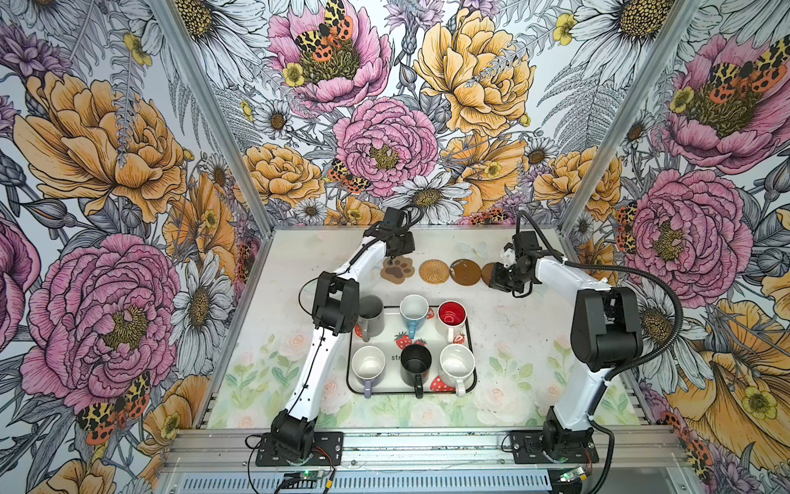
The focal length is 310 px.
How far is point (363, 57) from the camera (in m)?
0.836
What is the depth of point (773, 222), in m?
0.576
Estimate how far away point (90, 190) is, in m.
0.565
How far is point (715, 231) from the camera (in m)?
0.683
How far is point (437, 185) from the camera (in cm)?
114.3
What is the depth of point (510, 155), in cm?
105.3
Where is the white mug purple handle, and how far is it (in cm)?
(368, 363), 87.5 cm
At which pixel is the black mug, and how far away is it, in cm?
(416, 360), 87.8 cm
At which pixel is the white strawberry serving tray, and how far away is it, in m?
(431, 334), 0.952 m
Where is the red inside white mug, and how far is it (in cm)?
(452, 314), 95.7 cm
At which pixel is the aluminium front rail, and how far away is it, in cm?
(200, 450), 77.0 cm
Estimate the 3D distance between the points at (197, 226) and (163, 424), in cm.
49.4
